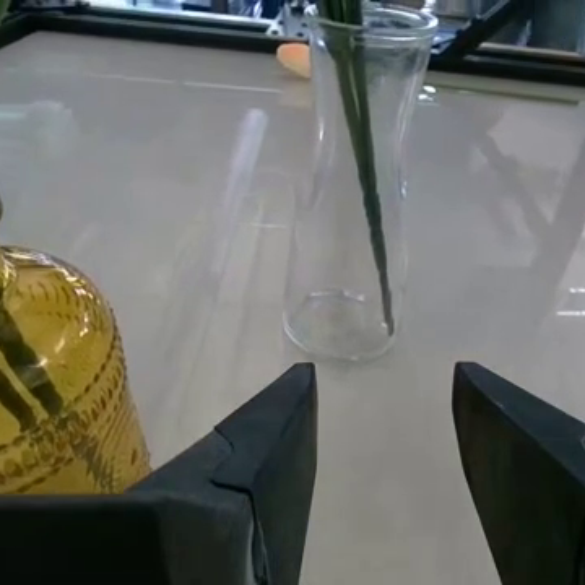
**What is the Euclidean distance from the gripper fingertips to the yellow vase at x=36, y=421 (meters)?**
About 0.074 meters.

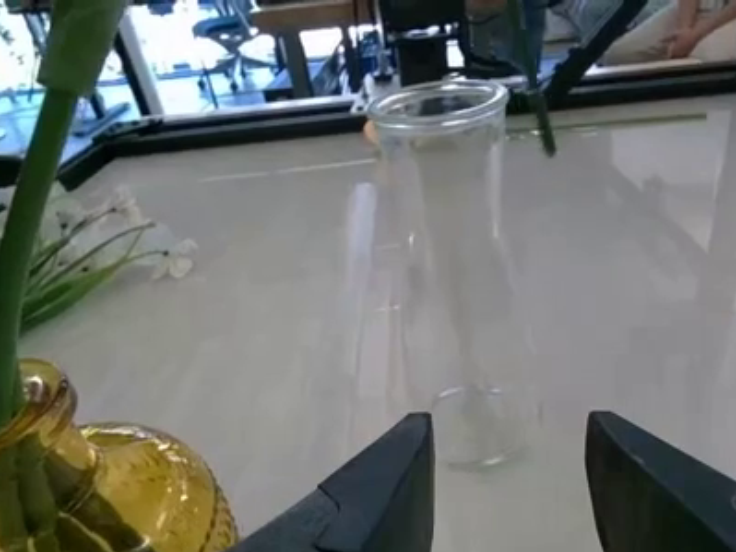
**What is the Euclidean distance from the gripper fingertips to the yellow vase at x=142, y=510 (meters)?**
About 0.078 meters.

